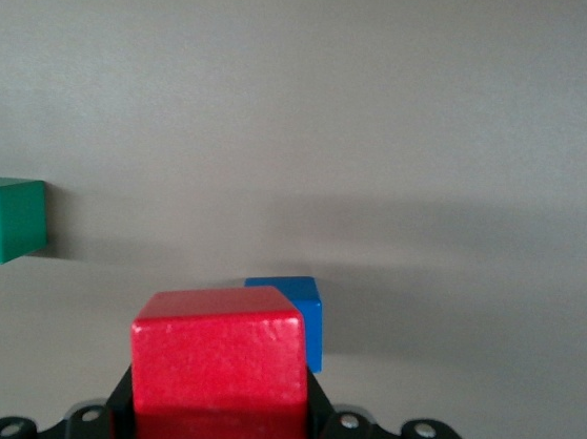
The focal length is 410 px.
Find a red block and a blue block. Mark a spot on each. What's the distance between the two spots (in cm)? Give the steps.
Red block: at (219, 366), depth ~ 12.0 cm
Blue block: at (300, 290), depth ~ 26.4 cm
Gap across the image ~ 4.1 cm
Depth gap = 26.4 - 12.0 = 14.4 cm
Distance = sqrt(gap across the image**2 + depth gap**2) = sqrt(4.1**2 + 14.4**2) = 15.0 cm
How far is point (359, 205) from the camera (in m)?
0.278
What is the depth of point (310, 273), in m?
0.290
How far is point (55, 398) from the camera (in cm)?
32.7
